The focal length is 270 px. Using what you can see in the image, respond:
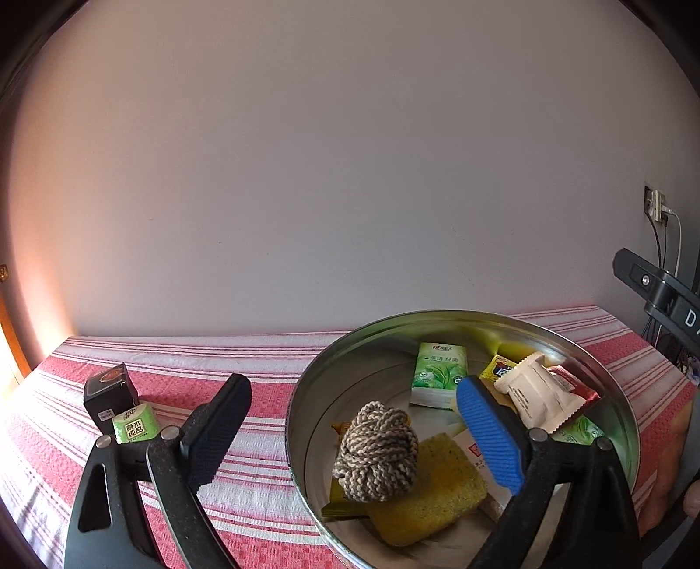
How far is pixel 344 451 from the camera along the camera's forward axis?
12.3 centimetres

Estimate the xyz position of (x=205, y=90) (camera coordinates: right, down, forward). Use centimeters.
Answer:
(-19.4, -28.0, 23.6)

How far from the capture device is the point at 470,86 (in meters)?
0.247

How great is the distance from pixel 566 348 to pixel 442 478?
0.181 metres

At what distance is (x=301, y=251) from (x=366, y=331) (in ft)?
0.498

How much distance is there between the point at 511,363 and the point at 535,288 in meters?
0.217

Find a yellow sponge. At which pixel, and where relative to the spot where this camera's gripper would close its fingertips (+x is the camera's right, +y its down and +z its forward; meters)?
(438, 486), offset (0.047, 0.066, -0.016)

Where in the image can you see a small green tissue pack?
(134, 423)

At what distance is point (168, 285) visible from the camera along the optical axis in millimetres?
345

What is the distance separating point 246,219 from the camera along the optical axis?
31.5 cm

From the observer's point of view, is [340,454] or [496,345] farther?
[496,345]

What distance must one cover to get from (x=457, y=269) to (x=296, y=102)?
0.308m

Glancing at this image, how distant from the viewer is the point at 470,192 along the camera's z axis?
311 millimetres

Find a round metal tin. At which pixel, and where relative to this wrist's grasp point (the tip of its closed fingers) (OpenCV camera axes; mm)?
[302,394], offset (-34, 30, 47)

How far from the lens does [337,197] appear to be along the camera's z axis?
0.311 metres

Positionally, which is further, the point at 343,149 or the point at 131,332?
the point at 131,332

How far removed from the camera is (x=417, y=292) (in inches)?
14.41

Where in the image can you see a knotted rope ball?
(376, 451)

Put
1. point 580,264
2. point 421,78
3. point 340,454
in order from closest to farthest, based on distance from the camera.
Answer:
point 340,454 → point 421,78 → point 580,264

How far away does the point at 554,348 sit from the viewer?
207 mm

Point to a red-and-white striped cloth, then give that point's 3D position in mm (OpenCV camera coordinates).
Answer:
(245, 495), at (-78, 144, 149)

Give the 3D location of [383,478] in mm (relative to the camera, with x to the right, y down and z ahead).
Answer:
(15, 81, 103)

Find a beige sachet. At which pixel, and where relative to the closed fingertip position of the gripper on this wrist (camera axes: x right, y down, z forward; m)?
[536, 394], offset (0.137, 0.035, 0.025)
